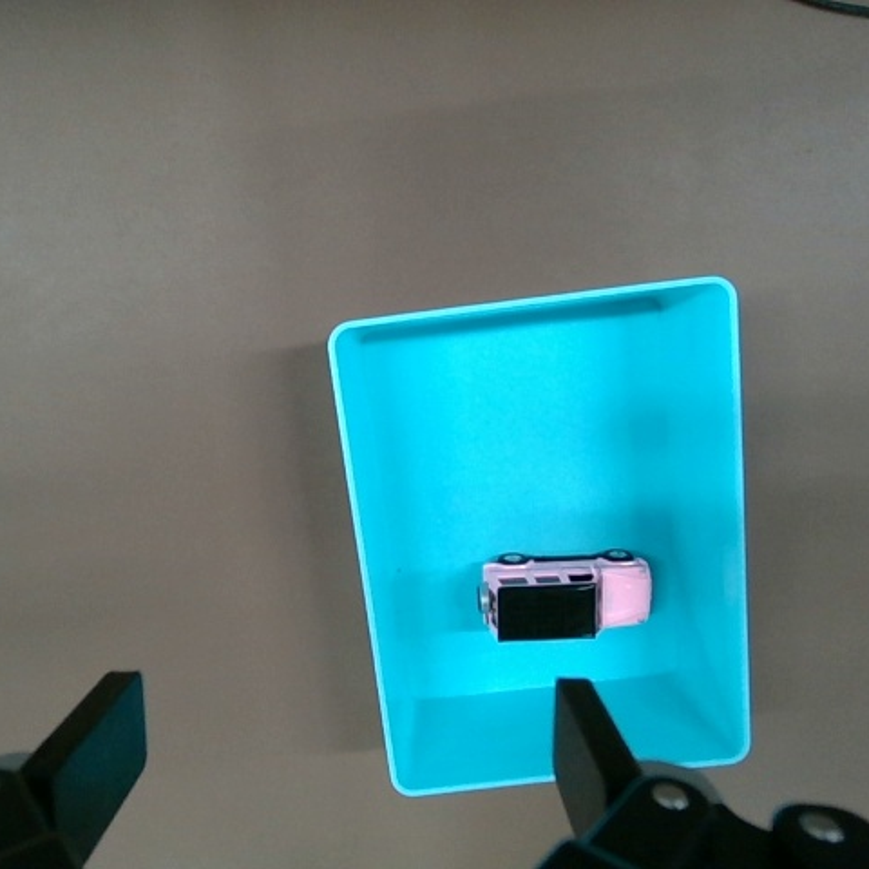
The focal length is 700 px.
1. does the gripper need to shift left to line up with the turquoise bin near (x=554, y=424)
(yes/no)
No
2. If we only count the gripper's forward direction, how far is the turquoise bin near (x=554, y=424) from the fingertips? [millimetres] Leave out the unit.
362
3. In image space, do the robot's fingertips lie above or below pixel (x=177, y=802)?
Above
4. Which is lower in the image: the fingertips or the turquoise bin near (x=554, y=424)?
The fingertips
